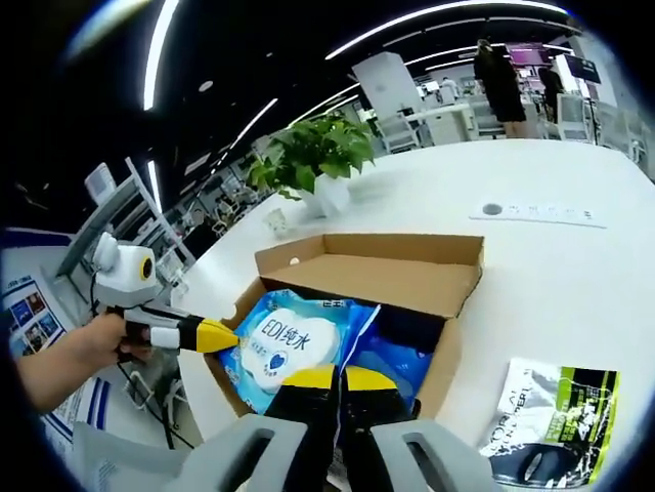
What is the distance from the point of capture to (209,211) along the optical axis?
16.600ft

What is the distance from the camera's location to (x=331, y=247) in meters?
0.420

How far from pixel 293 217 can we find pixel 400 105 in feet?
16.405

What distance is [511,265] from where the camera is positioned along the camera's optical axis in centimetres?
22.4

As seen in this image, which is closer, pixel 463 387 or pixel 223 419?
pixel 463 387

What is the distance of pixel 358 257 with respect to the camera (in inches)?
14.51

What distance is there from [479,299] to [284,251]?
0.312 metres

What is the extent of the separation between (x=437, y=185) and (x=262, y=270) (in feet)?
1.526

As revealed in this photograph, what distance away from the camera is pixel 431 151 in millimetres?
766

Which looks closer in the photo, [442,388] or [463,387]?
[442,388]

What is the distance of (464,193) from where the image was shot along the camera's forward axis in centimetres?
41.0

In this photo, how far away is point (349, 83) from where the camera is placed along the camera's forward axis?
414.5cm

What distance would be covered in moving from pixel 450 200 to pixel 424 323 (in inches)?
14.37

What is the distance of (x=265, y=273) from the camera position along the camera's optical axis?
0.343 meters

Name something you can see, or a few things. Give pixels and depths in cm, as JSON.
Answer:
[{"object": "box", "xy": [379, 271], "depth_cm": 28.0}]

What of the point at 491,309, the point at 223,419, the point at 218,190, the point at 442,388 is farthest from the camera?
the point at 218,190

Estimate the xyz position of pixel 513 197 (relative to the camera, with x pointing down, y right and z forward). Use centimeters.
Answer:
(-13.4, 35.3, 31.6)

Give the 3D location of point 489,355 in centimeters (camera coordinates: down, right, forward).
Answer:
(9.2, 15.3, 16.6)
